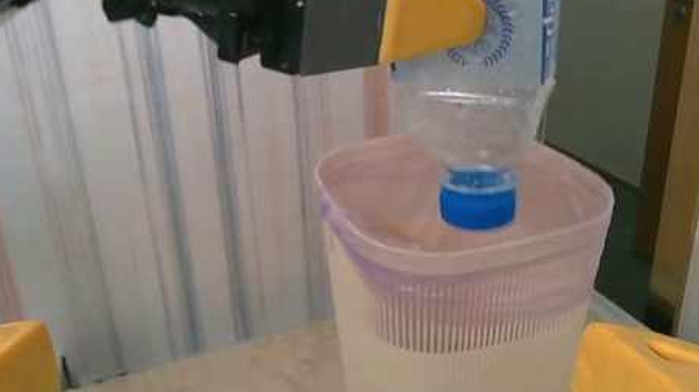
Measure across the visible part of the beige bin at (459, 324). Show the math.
True size ≈ 23.5 cm
Opposite edges: (339, 330), (589, 299)
Size in pixels = √((589 − 339)² + (330 − 299)²) = 252 px
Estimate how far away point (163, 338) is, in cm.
87.1
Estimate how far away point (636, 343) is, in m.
0.082
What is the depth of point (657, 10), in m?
2.413
